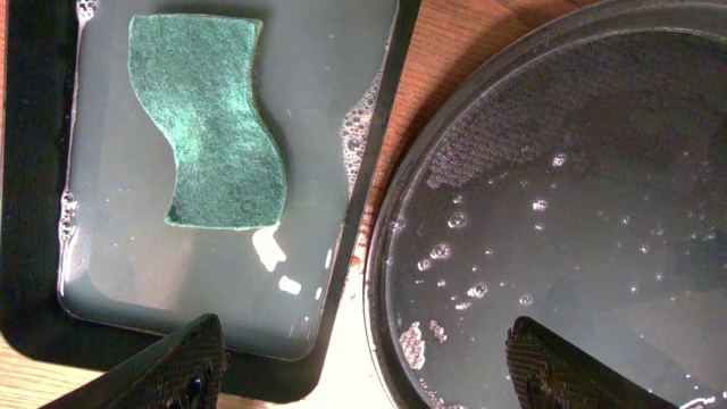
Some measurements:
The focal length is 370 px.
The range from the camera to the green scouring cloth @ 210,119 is 20 centimeters.
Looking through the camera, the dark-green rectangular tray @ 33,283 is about 22 centimeters away.
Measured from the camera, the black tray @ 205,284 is 24 centimeters away.
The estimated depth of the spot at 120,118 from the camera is 22 centimeters.
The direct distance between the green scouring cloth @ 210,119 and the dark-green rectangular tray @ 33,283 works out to 15 centimeters.
